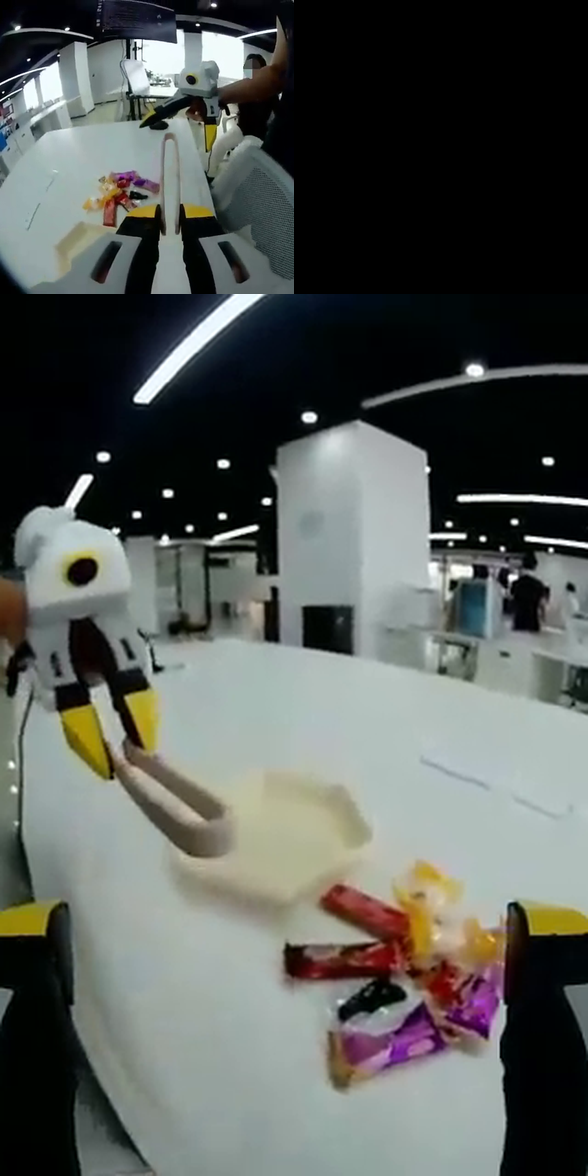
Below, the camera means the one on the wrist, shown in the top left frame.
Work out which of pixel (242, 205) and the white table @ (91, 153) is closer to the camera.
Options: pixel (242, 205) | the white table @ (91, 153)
pixel (242, 205)
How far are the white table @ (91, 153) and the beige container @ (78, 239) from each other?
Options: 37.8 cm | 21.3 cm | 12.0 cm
37.8 cm
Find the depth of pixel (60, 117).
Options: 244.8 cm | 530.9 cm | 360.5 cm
244.8 cm
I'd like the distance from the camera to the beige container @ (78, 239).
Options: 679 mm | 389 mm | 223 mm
223 mm
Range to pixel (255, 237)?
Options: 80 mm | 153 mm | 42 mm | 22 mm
153 mm
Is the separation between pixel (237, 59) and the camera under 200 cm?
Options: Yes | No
No
